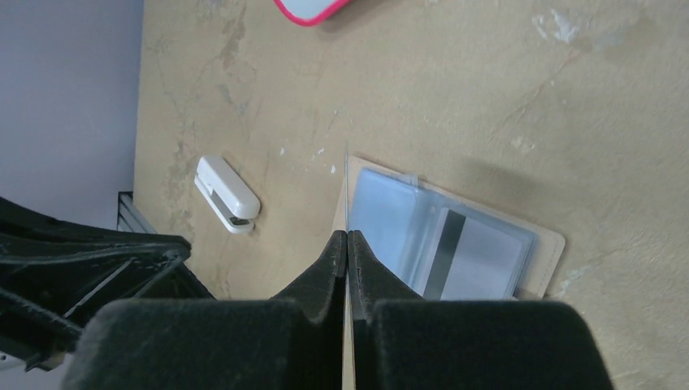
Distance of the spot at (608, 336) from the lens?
about 17.7 cm
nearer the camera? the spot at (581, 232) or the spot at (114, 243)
the spot at (581, 232)
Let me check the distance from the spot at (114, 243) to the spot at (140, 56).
about 48.0 cm
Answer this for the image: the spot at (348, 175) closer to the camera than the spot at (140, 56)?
yes
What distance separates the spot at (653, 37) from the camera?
about 15.8 cm
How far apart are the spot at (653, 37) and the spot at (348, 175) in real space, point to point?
about 19.8 cm
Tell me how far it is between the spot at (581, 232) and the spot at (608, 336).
about 5.4 cm
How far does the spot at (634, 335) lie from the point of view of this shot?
about 17.0 cm
